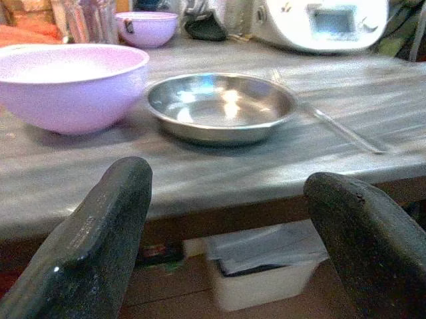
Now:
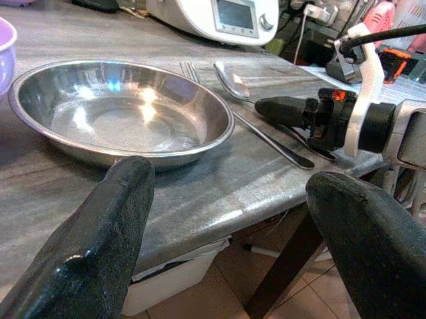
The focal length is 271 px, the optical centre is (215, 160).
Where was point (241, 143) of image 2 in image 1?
[313, 131]
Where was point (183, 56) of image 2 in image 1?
[276, 66]
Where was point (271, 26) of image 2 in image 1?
[375, 27]
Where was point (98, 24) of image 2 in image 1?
[210, 50]
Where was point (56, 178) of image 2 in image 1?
[162, 146]
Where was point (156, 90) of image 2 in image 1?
[240, 92]
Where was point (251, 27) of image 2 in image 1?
[351, 32]
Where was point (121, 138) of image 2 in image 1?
[209, 125]
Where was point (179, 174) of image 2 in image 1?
[248, 149]
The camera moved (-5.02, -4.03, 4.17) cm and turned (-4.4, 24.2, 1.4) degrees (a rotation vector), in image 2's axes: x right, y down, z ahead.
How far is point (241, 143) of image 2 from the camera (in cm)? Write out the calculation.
Same point in image 1: (313, 131)
Lens distortion: small
Without the rotation = (313, 131) rotated by (4.4, -24.2, -1.4) degrees = (194, 111)
Shift in x = 194 − 241 = -47 px
Pixels from centre = 194 − 215 = -21 px
Depth = (focal length × move right − pixels from centre × move ahead) / shift = (271 × (-5.02) − (-21) × 4.17) / (-47) = (-1360.42 − (-87.57)) / (-47) = -1272.85 / (-47) = 27.1 cm
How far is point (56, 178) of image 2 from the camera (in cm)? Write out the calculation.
Same point in image 1: (162, 146)
Lens distortion: small
Without the rotation = (162, 146) rotated by (4.4, -24.2, -1.4) degrees = (22, 123)
Shift in y = 123 − 178 = -55 px
Pixels from centre = 123 − 160 = -37 px
Depth = (focal length × move down − pixels from centre × move ahead) / shift = (271 × (-4.03) − (-37) × 4.17) / (-55) = (-1092.13 − (-154.29)) / (-55) = -937.84 / (-55) = 17.1 cm
